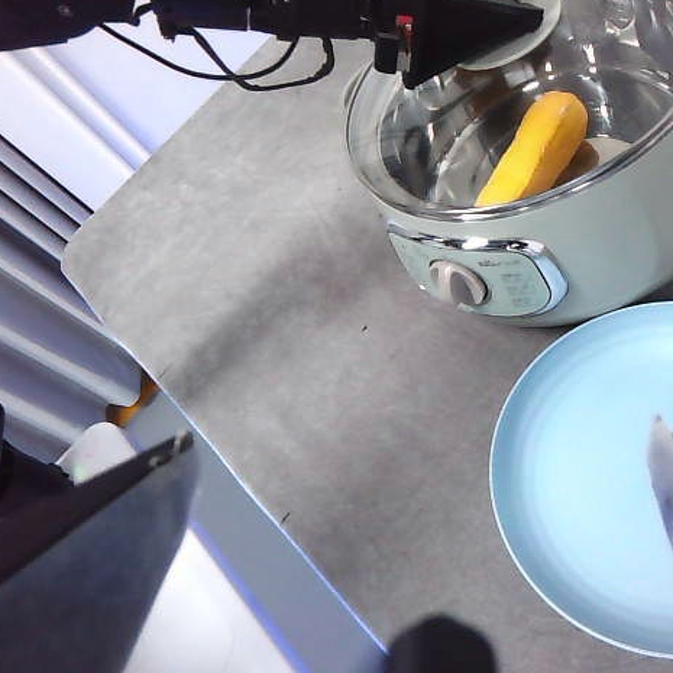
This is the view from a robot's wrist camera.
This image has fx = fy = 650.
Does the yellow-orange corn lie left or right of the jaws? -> Right, judging by the image.
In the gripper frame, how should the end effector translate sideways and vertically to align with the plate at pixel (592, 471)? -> To line the gripper up with the plate at pixel (592, 471) in its own frame, it should move 98mm to the right and 152mm down.
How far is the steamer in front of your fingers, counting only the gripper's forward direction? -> 239mm along the approach axis.
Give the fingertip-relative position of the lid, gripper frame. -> Should be 146mm to the right, 93mm up and 384mm forward.
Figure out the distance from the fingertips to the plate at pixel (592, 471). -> 283mm, roughly.
